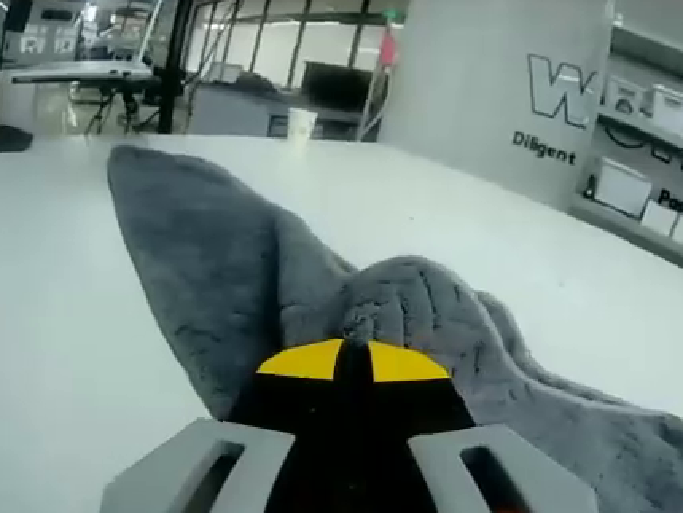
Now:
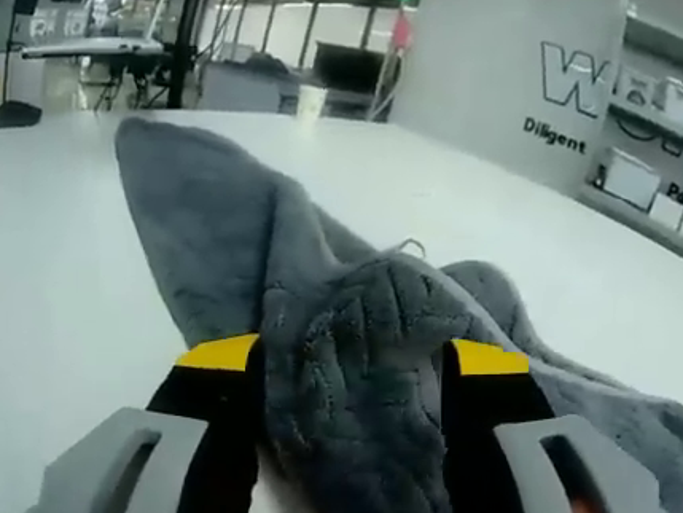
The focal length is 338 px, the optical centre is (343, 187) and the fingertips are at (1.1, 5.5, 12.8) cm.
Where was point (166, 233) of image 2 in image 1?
[162, 267]
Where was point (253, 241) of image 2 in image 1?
[252, 275]
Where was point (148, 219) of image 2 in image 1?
[144, 252]
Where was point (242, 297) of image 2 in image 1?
[244, 332]
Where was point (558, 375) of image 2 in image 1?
[556, 395]
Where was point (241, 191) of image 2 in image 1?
[237, 222]
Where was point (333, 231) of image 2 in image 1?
[336, 259]
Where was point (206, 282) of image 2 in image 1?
[206, 319]
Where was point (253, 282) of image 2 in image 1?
[255, 317]
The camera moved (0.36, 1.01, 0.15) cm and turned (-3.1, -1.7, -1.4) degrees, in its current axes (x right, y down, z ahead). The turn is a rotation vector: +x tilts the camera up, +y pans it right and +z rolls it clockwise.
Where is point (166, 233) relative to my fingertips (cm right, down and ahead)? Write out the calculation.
Same point in image 1: (162, 267)
Lens distortion: too large to triangulate
Depth ~ 22.0 cm
Right of the camera ~ -12.8 cm
Down from the camera ~ 3.3 cm
From the fingertips = (right, down, depth) - fingertips = (-12.8, 3.3, 22.0) - (1.1, 5.5, 12.8) = (-13.9, -2.2, 9.2) cm
Between the fingers? no
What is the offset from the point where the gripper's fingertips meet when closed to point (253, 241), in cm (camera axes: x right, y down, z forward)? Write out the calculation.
Same point in image 1: (252, 275)
Lens distortion: too large to triangulate
Depth ~ 24.4 cm
Right of the camera ~ -6.7 cm
Down from the camera ~ 4.0 cm
From the fingertips = (right, down, depth) - fingertips = (-6.7, 4.0, 24.4) - (1.1, 5.5, 12.8) = (-7.8, -1.5, 11.6) cm
Between the fingers? no
